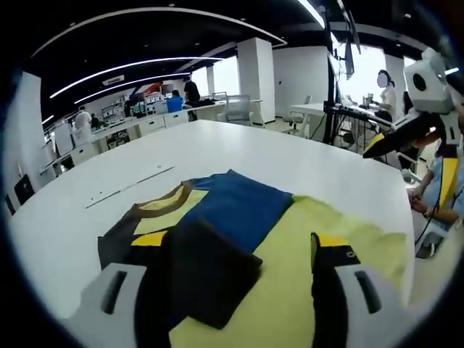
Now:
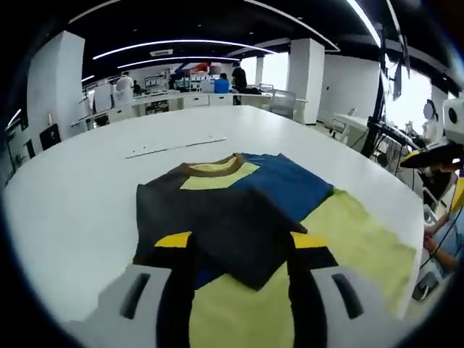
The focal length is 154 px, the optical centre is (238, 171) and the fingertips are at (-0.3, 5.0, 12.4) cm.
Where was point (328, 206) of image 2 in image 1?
[291, 218]
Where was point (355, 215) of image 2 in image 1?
[325, 219]
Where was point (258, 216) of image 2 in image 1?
[208, 252]
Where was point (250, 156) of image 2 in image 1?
[198, 180]
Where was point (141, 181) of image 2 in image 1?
[100, 233]
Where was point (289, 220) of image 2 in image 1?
[242, 249]
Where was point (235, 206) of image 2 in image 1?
[182, 246]
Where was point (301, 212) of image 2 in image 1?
[255, 236]
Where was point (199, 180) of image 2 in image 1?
[149, 221]
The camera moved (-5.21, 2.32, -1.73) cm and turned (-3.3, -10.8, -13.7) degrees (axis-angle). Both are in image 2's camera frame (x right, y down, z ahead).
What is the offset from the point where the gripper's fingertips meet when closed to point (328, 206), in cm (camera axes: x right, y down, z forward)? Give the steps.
Match in image 1: (291, 218)
Lens distortion: large, but it has little effect on this depth
With the camera's turn undone = (291, 218) rotated by (3.3, 10.8, 13.7) degrees = (312, 227)
Parallax in y = 227 - 206 = 21 px
Pixels from centre = 227 - 171 = 56 px
Depth = (focal length · move down - pixels from centre · move ahead) / parallax = (154 · 2.32 - 56 · (-1.73)) / 21 = (357.28 - (-96.88)) / 21 = 454.16 / 21 = 21.6 cm
Right of the camera ≈ 14.8 cm
Down from the camera ≈ 5.9 cm
From the fingertips = (right, down, depth) - fingertips = (14.8, 5.9, 21.6) - (-0.3, 5.0, 12.4) = (15.1, 0.9, 9.2) cm
If I closed now, would that point be between the fingertips? no
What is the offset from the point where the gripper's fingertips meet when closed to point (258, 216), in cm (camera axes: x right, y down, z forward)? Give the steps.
Match in image 1: (208, 252)
Lens distortion: too large to triangulate
Depth ≈ 19.8 cm
Right of the camera ≈ 2.6 cm
Down from the camera ≈ 6.0 cm
From the fingertips = (right, down, depth) - fingertips = (2.6, 6.0, 19.8) - (-0.3, 5.0, 12.4) = (2.9, 1.0, 7.4) cm
If I closed now, would that point be between the fingertips? no
